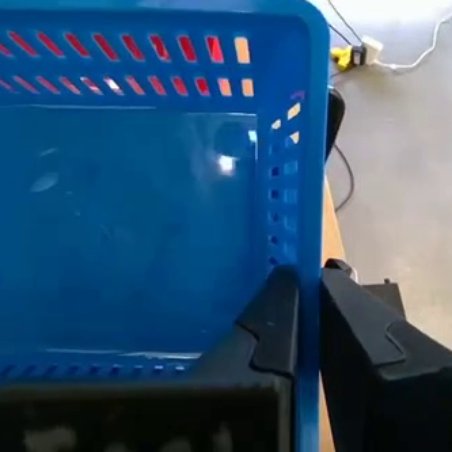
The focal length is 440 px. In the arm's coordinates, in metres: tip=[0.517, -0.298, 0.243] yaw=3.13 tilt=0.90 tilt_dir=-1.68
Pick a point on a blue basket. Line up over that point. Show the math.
Blue basket: pixel (71, 133)
Spot straight below the gripper: (308, 284)
Gap right in the image ≈ -0.080 m
Gap up in the image ≈ 0.066 m
Image right, in the arm's axes = (cos(yaw), sin(yaw)) = (cos(3.13), sin(3.13)) = (-1.000, 0.012)
Image up, in the arm's axes = (-sin(yaw), cos(yaw)) = (-0.012, -1.000)
Move = gap right · image right + gap up · image up = -0.080 · (-1.000, 0.012) + 0.066 · (-0.012, -1.000) = (0.079, -0.067) m
Target = tip + move = (0.517, -0.298) + (0.079, -0.067) = (0.596, -0.365) m
Length of the move = √(0.079² + (-0.067)²) = 0.104 m
Lined up before the move (within 0.02 m)? 0.104 ≥ 0.02, so no
